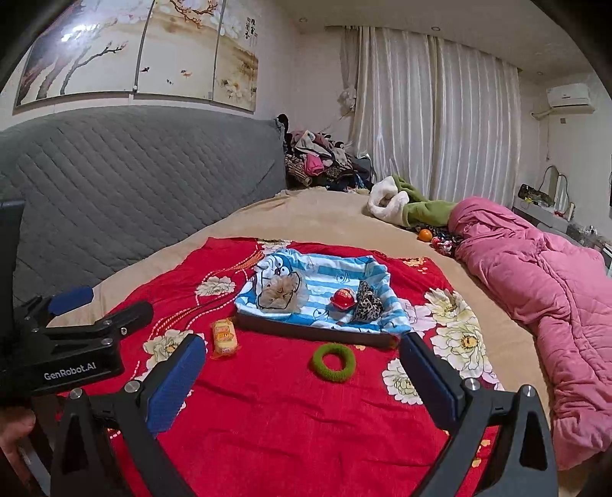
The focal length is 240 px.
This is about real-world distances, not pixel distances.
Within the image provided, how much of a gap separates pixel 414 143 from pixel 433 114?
47.9cm

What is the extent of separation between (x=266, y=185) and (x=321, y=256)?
1126mm

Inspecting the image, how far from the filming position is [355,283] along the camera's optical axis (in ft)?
1.94

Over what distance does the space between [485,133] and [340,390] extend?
314.8 centimetres

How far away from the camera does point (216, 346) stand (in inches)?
14.47

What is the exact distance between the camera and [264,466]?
20.1 centimetres

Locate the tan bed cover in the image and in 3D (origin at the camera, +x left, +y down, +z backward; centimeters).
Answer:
(325, 214), at (-11.1, -26.8, -117.5)

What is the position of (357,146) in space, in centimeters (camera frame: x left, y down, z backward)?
(-62.3, -139.2, -241.8)

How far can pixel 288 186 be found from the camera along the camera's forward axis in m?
1.94

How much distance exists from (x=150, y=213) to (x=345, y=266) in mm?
714

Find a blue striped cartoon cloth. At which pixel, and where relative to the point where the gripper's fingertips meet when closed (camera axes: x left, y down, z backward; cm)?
(344, 268), offset (-10.4, -3.4, -47.1)

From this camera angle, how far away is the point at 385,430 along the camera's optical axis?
252 millimetres

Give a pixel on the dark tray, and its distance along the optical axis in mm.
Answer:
(314,335), 420 mm

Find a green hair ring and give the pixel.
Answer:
(334, 362)

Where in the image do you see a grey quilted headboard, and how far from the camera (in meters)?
[115, 184], 0.555 meters

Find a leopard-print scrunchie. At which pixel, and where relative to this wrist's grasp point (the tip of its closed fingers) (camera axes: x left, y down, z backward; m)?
(368, 302), offset (-0.127, 0.034, -0.321)

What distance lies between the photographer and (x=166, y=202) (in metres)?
0.79

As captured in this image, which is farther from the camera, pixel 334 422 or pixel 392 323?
pixel 392 323

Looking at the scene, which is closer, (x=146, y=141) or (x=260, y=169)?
(x=146, y=141)

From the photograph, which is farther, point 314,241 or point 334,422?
point 314,241

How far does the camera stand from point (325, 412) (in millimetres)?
276

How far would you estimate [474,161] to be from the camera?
2.04m

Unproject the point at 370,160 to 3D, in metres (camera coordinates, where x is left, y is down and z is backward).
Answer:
(-0.767, -1.226, -2.424)
